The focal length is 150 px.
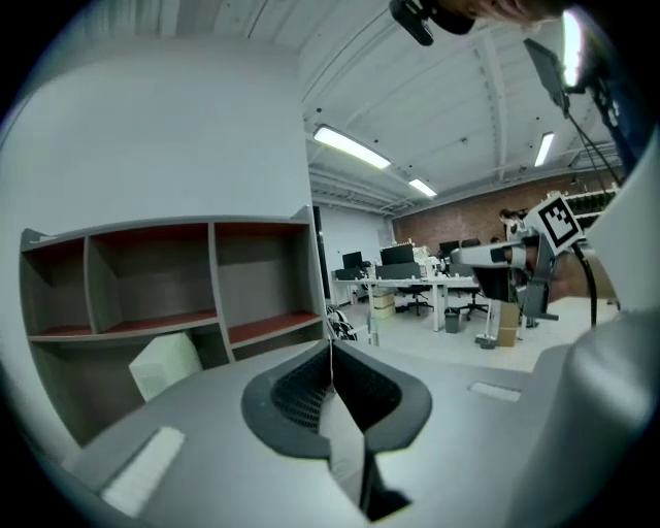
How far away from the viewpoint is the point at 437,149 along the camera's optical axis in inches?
81.02

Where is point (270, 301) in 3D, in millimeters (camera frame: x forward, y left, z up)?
(460, 185, -124)

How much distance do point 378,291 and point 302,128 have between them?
2821 millimetres

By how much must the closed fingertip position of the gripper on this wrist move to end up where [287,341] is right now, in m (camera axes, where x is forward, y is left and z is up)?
(0.349, 0.145, -0.204)

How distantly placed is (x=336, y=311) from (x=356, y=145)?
7.470 feet

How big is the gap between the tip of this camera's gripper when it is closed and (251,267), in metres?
0.41

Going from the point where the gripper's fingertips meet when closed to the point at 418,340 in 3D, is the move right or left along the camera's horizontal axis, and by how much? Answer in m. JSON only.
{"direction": "right", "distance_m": 1.161}

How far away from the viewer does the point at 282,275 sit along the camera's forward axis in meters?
0.49

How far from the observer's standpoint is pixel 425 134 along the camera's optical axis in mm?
1748

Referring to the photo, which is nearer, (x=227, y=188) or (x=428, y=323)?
(x=227, y=188)

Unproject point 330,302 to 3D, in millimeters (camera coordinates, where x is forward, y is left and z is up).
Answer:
(3842, -17, -1025)

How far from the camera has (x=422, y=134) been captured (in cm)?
176.2

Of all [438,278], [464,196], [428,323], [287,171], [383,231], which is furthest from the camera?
[383,231]

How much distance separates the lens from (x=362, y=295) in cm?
443.6

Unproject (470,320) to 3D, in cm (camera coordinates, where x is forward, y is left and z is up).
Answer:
(180.2, -214.8, -88.7)

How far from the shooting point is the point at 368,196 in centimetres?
398.4

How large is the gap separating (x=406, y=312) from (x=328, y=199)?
10.377ft

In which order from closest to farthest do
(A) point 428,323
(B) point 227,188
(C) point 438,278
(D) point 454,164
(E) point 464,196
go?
1. (B) point 227,188
2. (C) point 438,278
3. (A) point 428,323
4. (D) point 454,164
5. (E) point 464,196

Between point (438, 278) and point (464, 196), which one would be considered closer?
point (438, 278)

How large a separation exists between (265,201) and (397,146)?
269.9 centimetres

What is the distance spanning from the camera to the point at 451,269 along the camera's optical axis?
1665 mm

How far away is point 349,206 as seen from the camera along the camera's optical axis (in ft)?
13.71

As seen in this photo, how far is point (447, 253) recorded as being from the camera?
143.28 inches

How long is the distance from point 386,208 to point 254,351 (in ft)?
17.27

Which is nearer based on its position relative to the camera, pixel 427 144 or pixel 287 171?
pixel 287 171

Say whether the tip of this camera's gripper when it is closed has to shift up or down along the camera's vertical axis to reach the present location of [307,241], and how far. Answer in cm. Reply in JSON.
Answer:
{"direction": "up", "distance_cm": 11.2}

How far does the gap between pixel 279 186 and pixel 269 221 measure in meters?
0.24
